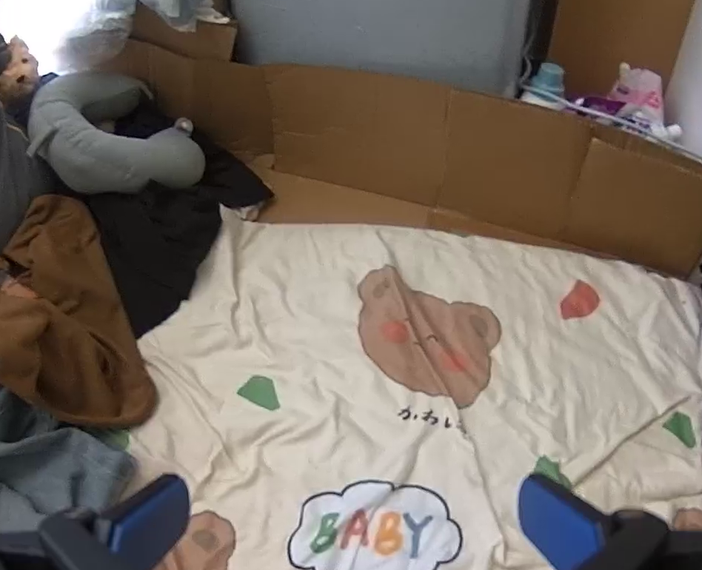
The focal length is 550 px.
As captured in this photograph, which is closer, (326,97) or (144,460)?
(144,460)

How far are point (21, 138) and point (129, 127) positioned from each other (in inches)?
7.27

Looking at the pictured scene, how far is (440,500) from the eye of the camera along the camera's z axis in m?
0.507

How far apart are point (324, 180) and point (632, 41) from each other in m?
0.595

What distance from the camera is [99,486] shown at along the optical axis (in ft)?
1.576

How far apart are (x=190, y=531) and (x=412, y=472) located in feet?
0.768

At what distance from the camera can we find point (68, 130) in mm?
627

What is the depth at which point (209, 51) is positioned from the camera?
28.95 inches

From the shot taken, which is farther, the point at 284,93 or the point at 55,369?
the point at 284,93

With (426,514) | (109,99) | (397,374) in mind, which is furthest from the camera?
(109,99)

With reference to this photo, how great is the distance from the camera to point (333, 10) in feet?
2.284

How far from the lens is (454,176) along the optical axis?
0.779 m

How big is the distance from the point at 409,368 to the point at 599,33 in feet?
2.220

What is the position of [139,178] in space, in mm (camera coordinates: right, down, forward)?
(-274, -144, 668)

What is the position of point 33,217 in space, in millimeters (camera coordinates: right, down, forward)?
(-410, -98, 621)

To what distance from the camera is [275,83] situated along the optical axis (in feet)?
2.538

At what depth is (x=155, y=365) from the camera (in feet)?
2.012

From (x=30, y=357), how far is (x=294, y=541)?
1.053ft

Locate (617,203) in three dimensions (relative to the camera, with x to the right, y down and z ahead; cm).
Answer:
(36.4, -12.1, 68.6)

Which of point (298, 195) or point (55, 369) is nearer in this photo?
point (55, 369)

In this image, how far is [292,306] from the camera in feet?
2.221

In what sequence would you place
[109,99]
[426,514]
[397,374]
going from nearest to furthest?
[426,514] < [397,374] < [109,99]

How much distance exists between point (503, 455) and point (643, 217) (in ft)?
1.302
